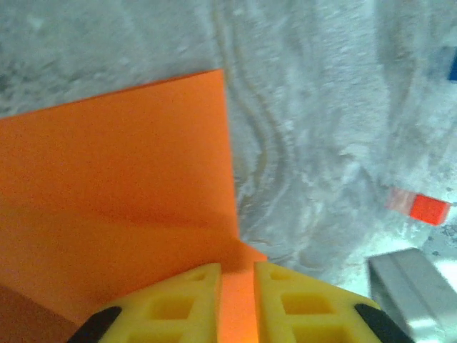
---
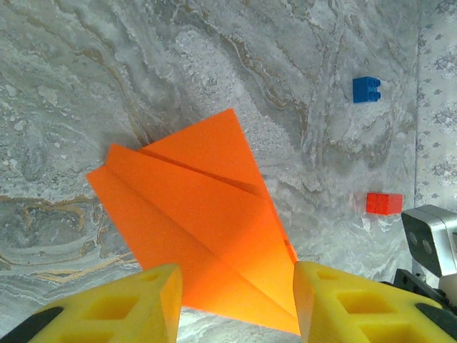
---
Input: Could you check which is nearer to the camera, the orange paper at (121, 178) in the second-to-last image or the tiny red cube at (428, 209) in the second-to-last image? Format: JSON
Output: {"answer": "orange paper"}
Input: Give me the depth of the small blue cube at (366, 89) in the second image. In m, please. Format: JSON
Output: {"answer_m": 0.357}
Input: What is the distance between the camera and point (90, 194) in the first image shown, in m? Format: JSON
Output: {"answer_m": 0.066}
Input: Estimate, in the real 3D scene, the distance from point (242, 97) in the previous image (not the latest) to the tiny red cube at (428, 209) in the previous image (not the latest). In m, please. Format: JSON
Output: {"answer_m": 0.338}
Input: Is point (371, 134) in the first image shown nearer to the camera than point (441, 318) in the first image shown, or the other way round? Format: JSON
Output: {"answer": "point (441, 318) in the first image shown"}
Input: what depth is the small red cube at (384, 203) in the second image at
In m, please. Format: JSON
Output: {"answer_m": 0.396}
